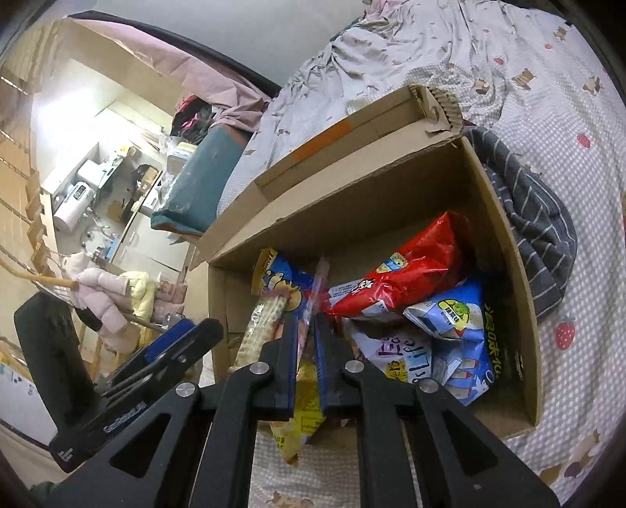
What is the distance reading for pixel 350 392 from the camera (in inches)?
2.77

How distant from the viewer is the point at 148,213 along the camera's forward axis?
2296mm

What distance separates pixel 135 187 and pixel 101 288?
2007 millimetres

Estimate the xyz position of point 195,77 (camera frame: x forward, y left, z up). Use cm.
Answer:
(71.4, 45.1, 76.1)

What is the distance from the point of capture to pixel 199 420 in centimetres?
6.1

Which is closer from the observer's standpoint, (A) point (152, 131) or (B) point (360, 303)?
(B) point (360, 303)

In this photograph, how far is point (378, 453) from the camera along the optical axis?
0.140 feet

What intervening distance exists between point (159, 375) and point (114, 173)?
10.832ft

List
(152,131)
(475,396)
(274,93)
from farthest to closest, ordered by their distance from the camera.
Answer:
(152,131), (274,93), (475,396)

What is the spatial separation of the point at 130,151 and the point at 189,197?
9.123 feet

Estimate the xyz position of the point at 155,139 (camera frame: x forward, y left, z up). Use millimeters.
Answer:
(2407, 1919, 1558)

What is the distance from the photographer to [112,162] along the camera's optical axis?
2133 mm

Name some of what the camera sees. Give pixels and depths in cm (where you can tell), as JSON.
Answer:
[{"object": "box", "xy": [520, 281]}, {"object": "snack pack", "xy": [305, 414], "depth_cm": 14.1}, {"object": "striped grey cloth", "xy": [536, 218]}, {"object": "red bag", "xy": [414, 269], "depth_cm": 12.9}]

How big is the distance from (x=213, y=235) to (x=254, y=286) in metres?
0.087

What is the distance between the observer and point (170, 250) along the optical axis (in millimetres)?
2442

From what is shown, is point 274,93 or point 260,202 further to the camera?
point 274,93

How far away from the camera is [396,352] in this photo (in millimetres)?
152

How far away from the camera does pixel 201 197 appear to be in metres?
0.567
